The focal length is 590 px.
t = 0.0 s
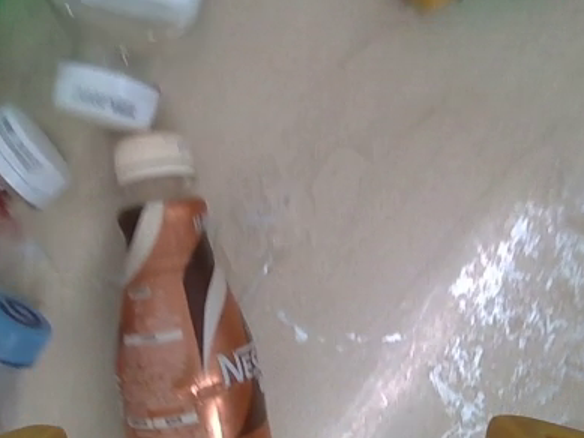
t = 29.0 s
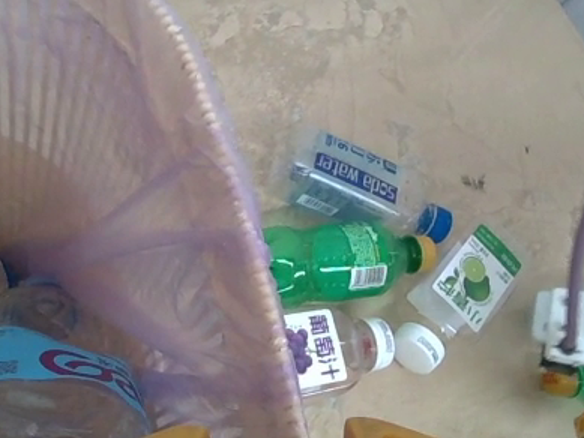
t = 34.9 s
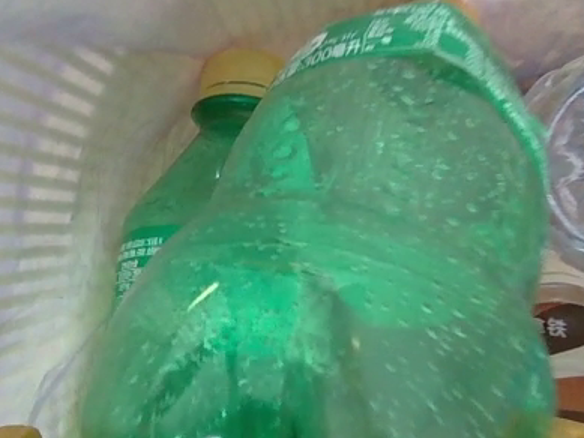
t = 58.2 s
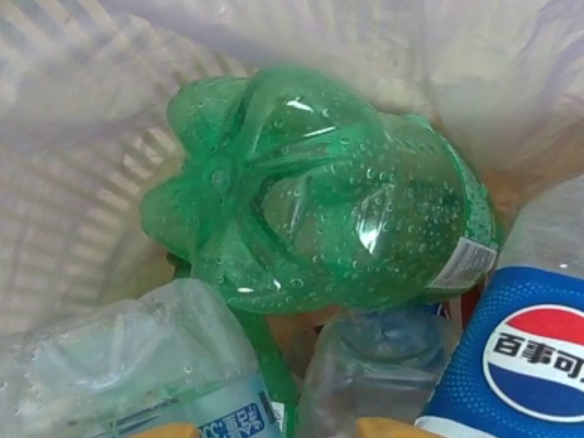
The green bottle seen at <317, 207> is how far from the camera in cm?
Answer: 12.7cm
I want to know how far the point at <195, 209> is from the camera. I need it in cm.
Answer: 13.5cm
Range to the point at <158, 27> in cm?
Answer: 12.3cm
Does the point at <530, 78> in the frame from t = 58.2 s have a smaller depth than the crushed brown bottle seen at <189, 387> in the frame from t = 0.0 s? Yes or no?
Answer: Yes
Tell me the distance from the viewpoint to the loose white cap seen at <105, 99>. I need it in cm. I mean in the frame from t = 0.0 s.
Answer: 21.7cm
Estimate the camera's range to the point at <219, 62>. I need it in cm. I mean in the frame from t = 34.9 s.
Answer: 18.0cm
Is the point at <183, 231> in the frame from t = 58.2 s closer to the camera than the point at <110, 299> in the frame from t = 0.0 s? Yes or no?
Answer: Yes
